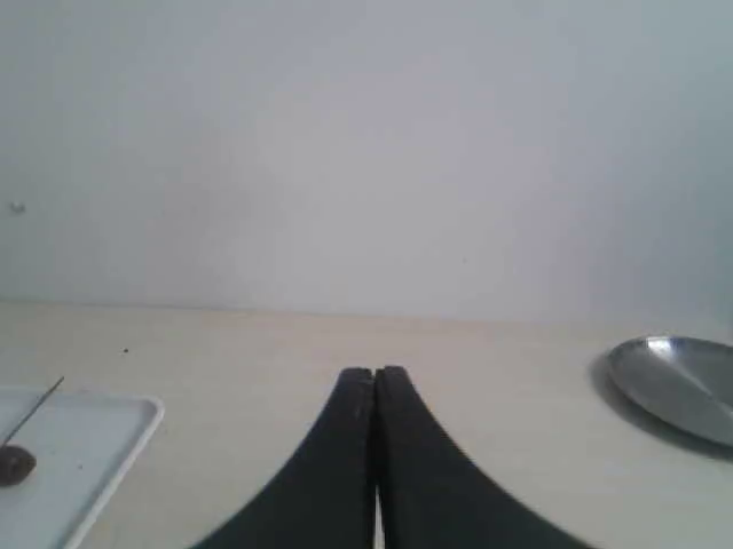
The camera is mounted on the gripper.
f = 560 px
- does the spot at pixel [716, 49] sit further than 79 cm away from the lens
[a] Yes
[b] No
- b
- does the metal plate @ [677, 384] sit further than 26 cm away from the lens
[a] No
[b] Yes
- b
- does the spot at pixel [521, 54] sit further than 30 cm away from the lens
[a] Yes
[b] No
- a
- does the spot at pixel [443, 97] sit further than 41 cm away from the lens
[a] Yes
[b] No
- a
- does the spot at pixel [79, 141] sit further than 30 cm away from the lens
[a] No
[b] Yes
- b
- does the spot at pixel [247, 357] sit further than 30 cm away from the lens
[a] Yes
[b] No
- a
